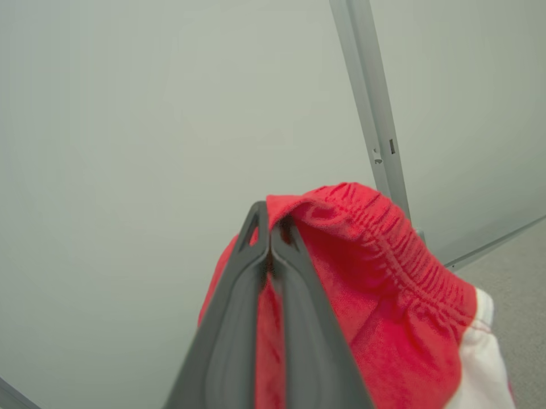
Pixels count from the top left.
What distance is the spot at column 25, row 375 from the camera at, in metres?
That's 0.605 metres.
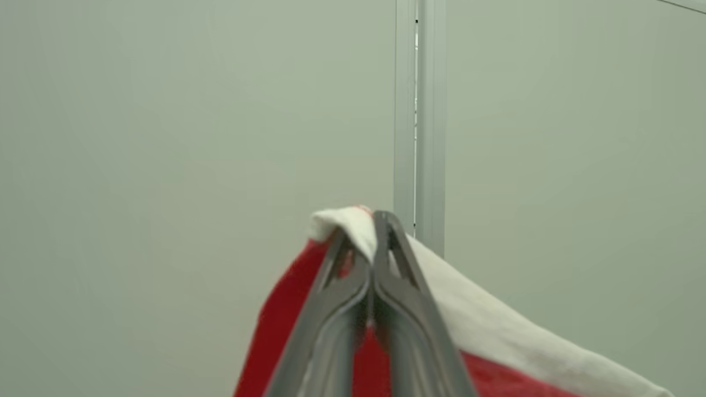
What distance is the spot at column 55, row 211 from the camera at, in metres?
That's 0.404 metres.
